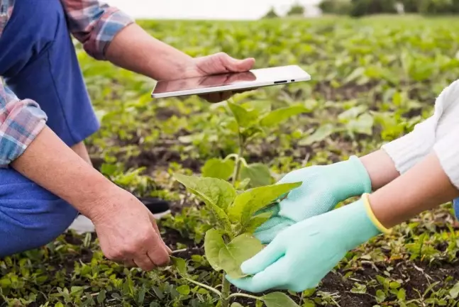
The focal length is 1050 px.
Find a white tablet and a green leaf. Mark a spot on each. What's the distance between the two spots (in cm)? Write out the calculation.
White tablet: pixel (230, 81), depth ≈ 167.4 cm
Green leaf: pixel (257, 201), depth ≈ 137.9 cm
Offset across the image ≈ 18.2 cm
Depth offset = 167.4 - 137.9 = 29.5 cm
Straight-line distance = sqrt(offset across the image^2 + depth offset^2) = sqrt(18.2^2 + 29.5^2) = 34.7 cm
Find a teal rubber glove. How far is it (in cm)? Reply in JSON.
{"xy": [308, 249], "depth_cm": 131.3}
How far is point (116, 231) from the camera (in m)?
1.424
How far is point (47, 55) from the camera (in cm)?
170.3
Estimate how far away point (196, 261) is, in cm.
162.2
